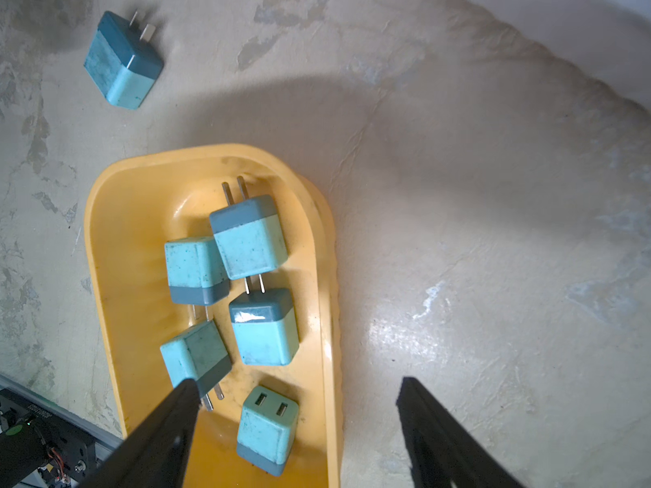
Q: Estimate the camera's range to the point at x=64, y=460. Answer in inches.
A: 13.1in
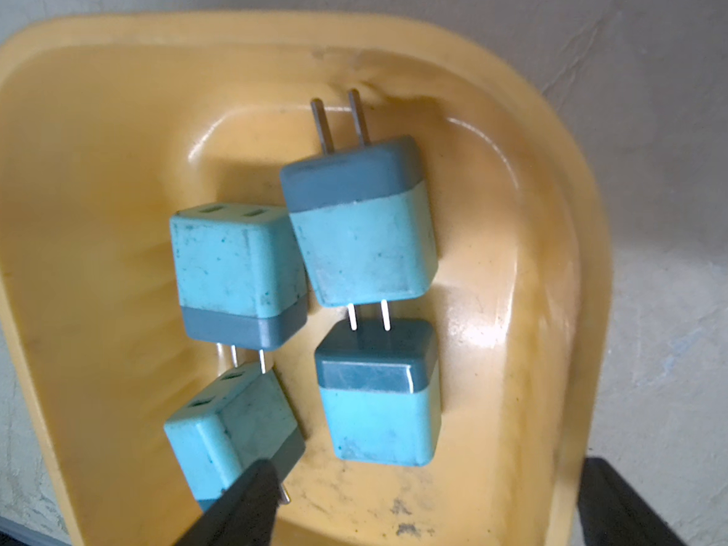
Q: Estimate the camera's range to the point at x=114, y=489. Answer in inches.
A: 7.4in
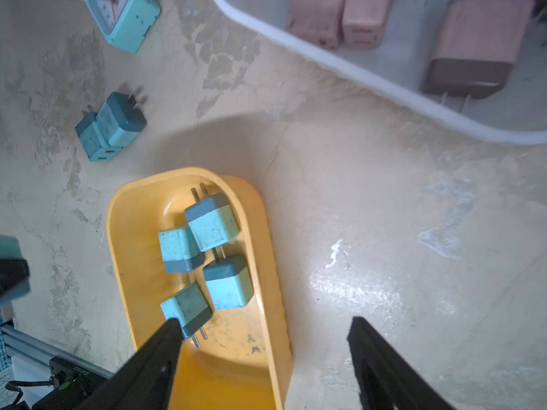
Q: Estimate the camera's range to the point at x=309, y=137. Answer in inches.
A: 8.2in
